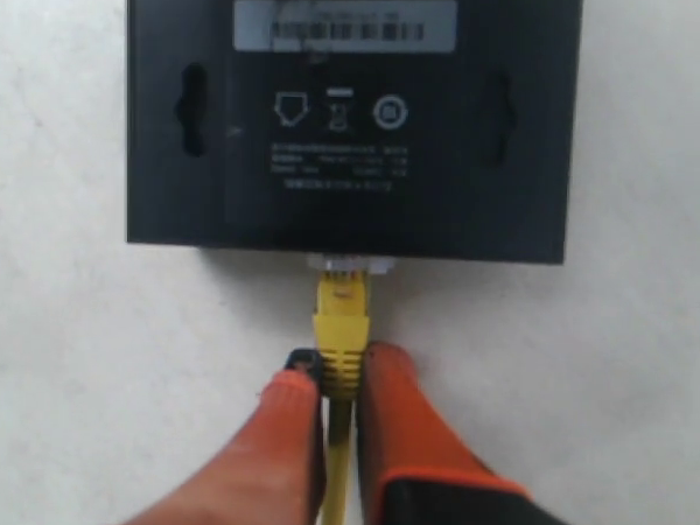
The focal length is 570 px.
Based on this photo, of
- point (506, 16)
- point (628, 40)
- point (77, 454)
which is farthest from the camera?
point (77, 454)

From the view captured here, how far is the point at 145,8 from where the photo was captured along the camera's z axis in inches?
4.14

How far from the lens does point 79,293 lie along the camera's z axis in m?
0.139

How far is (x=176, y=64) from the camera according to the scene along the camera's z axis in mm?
106

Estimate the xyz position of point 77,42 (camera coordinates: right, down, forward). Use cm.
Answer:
(-6.3, -5.1, 13.2)

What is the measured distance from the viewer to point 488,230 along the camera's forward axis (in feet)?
0.347

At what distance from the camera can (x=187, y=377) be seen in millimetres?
140

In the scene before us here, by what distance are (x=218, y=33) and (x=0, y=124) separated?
6.7 centimetres

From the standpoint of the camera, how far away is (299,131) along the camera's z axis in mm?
105

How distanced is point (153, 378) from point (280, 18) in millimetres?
89

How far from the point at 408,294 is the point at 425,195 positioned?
0.034 meters

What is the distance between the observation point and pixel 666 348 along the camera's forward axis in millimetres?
130

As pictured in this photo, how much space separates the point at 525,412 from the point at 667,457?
1.30 inches

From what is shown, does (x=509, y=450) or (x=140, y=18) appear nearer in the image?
(x=140, y=18)

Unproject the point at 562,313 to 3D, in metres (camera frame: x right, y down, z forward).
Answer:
(0.048, 0.011, 0.131)

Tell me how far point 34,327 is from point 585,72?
5.54 inches

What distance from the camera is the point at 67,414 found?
14.3 centimetres

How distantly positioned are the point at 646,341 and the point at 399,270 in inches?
2.24

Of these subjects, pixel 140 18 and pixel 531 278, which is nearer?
pixel 140 18

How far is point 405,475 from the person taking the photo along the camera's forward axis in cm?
7.4

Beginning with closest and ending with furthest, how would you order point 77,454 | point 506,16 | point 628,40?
point 506,16, point 628,40, point 77,454

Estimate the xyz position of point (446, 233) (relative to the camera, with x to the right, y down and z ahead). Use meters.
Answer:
(0.018, -0.005, 0.106)

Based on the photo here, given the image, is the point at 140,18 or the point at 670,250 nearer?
the point at 140,18
